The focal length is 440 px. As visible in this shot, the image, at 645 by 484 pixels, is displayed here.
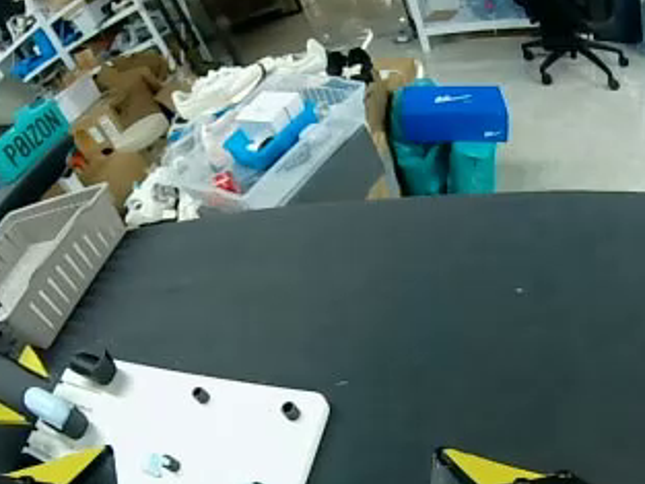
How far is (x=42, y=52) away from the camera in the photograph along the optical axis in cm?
343.4

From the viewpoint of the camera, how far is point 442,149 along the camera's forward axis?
1.340 meters

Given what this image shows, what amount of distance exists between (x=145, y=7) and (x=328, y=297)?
3.530 metres

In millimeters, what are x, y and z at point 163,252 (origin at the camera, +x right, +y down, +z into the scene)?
(-195, 10, 511)

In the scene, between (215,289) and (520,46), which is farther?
(520,46)

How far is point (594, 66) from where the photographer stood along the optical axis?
2049 mm

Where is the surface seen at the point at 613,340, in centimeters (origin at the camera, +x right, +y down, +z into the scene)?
(20.8, 6.2, 25.3)

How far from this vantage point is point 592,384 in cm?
23.7

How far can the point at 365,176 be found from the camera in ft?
2.883

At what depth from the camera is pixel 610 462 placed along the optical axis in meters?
0.196

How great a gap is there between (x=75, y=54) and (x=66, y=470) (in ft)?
14.663

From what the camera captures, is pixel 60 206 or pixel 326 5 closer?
pixel 60 206

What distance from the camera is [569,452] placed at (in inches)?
8.33

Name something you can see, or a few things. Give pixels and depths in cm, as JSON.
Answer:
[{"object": "bare black table", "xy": [596, 314], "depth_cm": 27.2}]

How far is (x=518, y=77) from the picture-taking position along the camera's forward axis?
2175 mm

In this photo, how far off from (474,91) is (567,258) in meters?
1.095

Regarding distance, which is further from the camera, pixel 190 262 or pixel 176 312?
pixel 190 262

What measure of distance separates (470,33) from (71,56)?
3.519m
